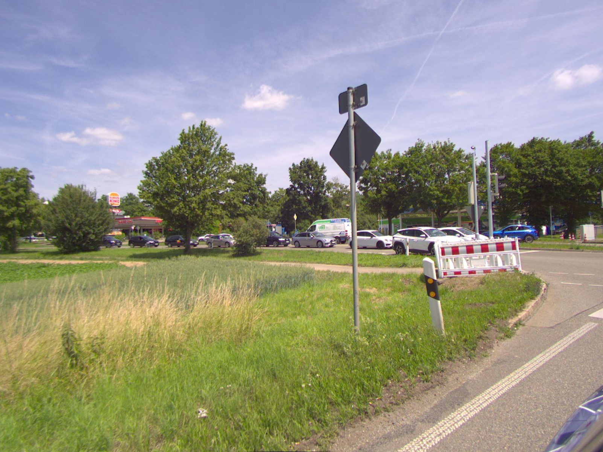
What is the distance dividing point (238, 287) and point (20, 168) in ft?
139

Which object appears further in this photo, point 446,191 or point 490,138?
point 446,191

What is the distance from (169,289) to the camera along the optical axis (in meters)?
11.2

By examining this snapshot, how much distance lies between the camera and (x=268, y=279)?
12649mm

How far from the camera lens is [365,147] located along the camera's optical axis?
426 cm

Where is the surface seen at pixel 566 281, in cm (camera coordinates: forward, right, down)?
(1006, 695, 141)

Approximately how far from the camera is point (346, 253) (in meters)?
25.1

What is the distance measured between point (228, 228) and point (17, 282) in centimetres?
1711

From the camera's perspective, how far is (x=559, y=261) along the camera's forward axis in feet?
52.7

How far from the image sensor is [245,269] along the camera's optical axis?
594 inches

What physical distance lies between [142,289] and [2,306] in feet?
12.3

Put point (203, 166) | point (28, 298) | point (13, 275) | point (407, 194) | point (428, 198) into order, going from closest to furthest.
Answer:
point (28, 298) → point (13, 275) → point (203, 166) → point (428, 198) → point (407, 194)

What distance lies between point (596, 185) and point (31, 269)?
5421 cm

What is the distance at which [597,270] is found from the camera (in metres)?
13.0

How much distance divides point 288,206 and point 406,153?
1707 cm

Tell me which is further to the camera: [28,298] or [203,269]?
[203,269]

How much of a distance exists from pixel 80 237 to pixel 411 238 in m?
33.1

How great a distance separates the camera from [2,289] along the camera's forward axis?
14500mm

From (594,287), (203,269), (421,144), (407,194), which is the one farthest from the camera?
(407,194)

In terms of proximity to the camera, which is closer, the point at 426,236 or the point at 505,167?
the point at 426,236

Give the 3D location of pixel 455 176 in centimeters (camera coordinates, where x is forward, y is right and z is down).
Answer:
(4295, 1740, -538)

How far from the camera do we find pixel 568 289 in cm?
878

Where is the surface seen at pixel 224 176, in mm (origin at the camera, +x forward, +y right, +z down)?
(30388, -6280, -3885)
